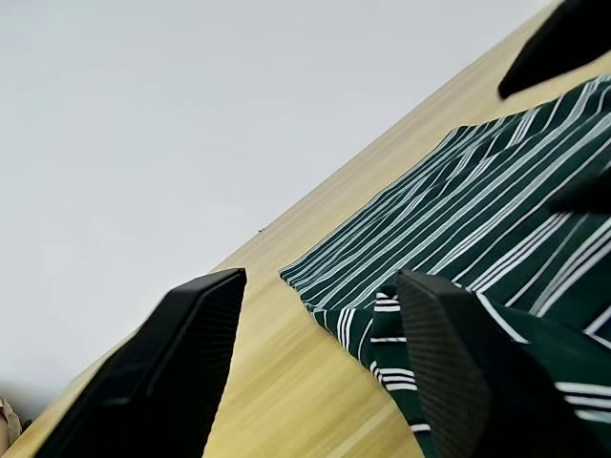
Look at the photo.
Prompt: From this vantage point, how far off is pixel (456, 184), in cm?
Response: 30.2 centimeters

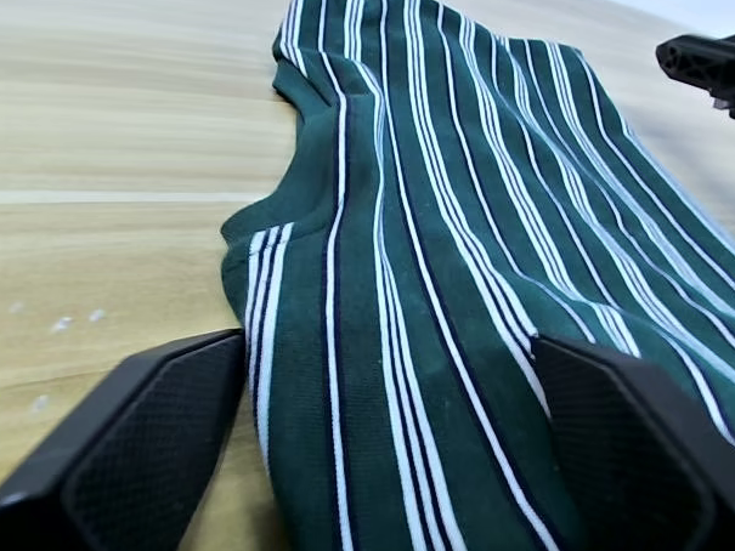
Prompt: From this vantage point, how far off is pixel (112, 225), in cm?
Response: 11.9 centimeters

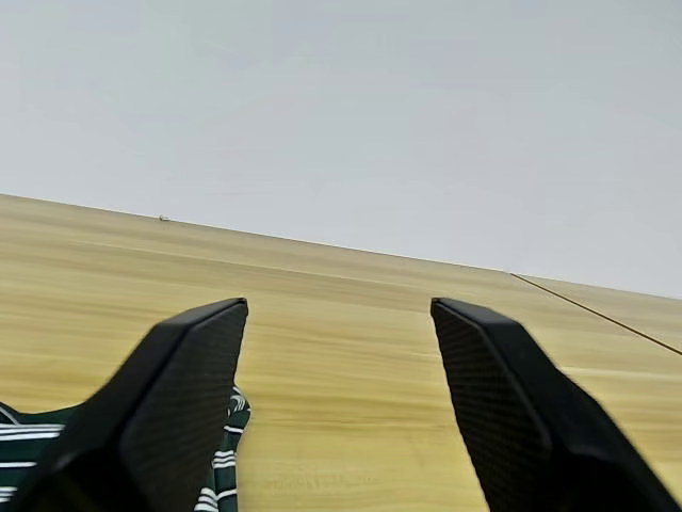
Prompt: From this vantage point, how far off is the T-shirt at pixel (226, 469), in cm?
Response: 17.1 centimeters

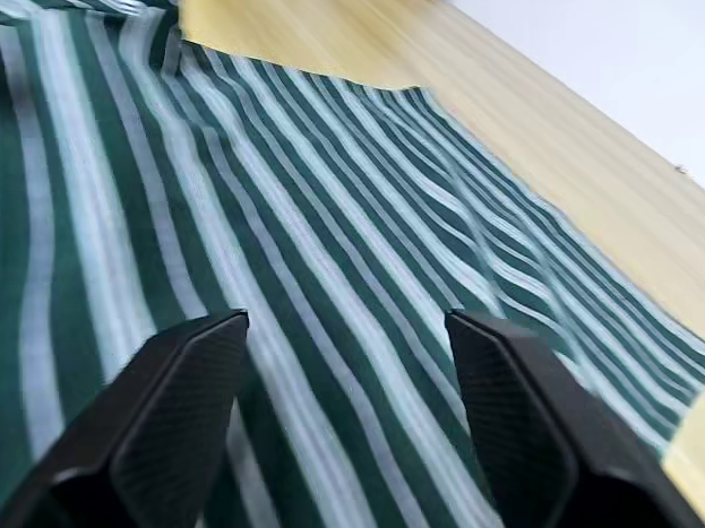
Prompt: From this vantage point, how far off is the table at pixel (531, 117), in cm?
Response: 43.5 centimeters

